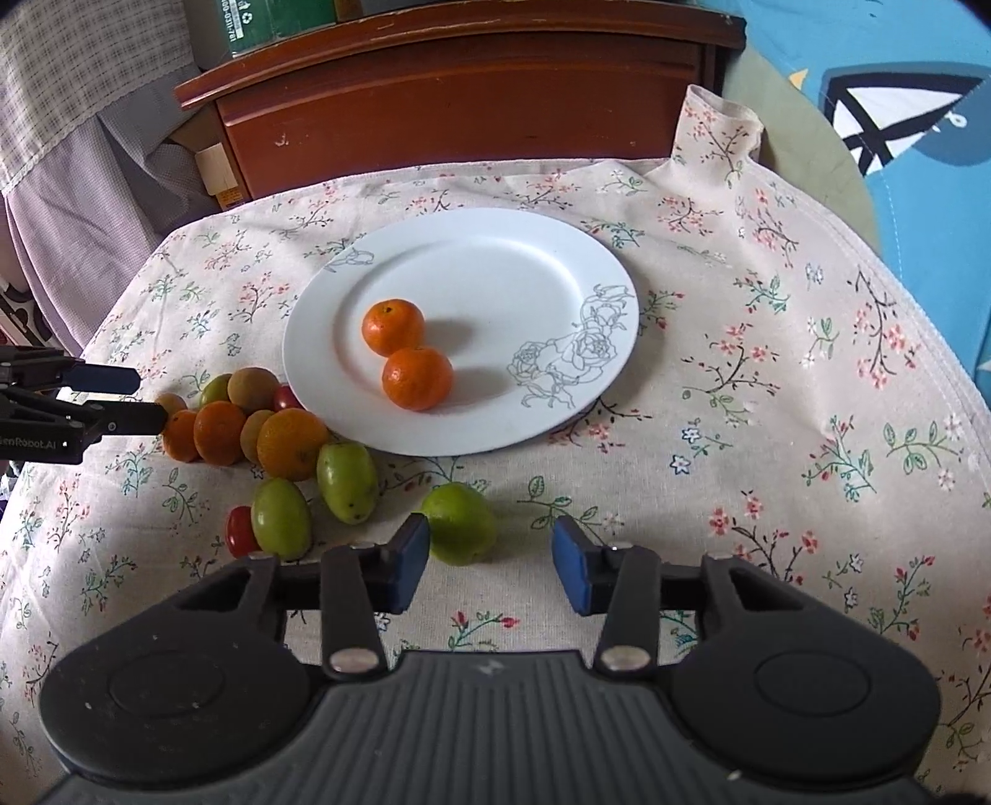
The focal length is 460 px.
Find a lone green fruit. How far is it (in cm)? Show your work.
Pixel: (459, 524)
Edge pixels: (447, 484), (471, 562)
Span in pixels = √((471 − 447)² + (562 − 484)²) = 82 px
Physical span ≈ 3.1 cm
Distance from the camera = focal length × physical span / span in pixels = 460 × 3.1 / 82 = 17.4 cm
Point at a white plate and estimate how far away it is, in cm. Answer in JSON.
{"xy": [496, 279], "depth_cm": 27.9}
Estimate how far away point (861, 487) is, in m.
0.17
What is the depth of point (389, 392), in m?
0.21
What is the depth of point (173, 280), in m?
0.35
